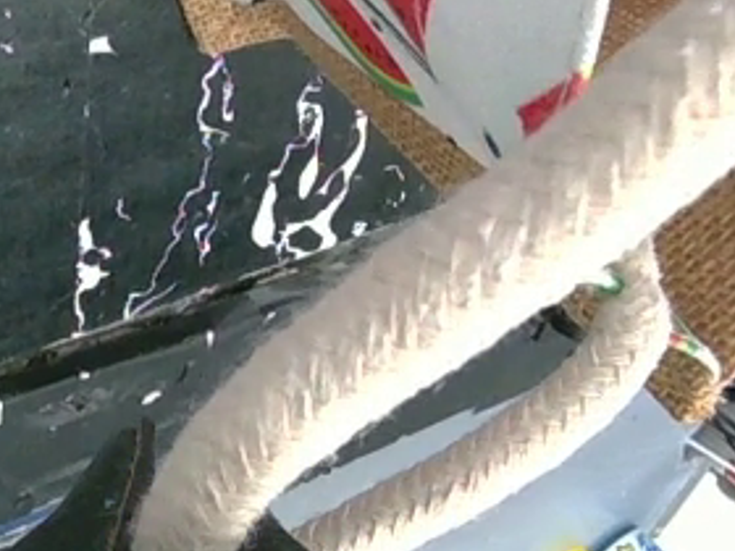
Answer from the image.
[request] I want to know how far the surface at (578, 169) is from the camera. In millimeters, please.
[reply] about 71 millimeters
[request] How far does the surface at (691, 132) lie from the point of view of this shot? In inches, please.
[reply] about 2.7 inches
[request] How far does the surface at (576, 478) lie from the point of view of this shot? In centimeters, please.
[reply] about 74.0 centimeters
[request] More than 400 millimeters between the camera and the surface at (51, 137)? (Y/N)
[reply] N
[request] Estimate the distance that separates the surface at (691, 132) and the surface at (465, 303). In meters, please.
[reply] about 0.018 meters
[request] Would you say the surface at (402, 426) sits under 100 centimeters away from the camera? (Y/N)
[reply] Y
